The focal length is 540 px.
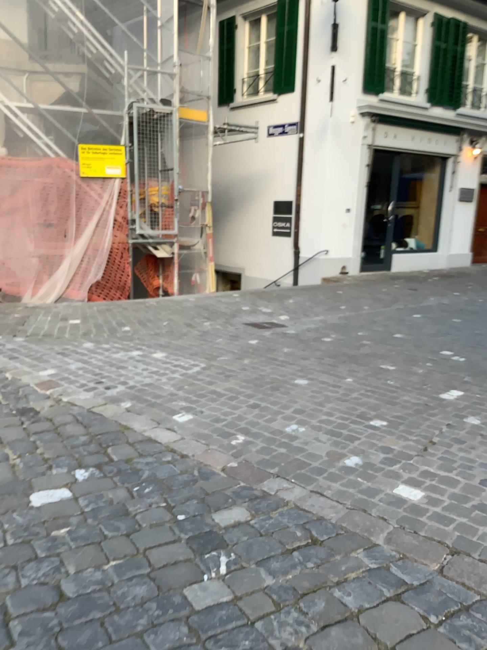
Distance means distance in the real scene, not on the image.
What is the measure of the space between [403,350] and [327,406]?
1733mm

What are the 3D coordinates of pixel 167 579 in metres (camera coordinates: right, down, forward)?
(-0.25, 0.87, 1.81)

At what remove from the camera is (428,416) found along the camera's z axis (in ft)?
10.9

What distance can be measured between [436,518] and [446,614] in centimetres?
55

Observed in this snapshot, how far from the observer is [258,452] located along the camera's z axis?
112 inches

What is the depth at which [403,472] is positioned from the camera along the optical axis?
260 centimetres

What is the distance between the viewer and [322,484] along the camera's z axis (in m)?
2.50

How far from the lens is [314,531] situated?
2.14m

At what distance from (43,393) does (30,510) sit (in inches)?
59.0

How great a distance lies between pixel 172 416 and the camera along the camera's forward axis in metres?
3.30

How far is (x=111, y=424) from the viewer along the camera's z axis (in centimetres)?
316

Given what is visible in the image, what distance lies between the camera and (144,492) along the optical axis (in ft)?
7.89

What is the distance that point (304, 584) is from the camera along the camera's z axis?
1813 millimetres

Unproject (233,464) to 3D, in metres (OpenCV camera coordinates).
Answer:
(-0.05, 0.73, 2.69)

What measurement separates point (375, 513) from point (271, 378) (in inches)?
73.6

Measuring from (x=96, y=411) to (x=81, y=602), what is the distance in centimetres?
172

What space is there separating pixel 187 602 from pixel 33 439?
1542 mm

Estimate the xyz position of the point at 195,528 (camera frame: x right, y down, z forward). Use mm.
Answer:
(-186, 830, 2148)
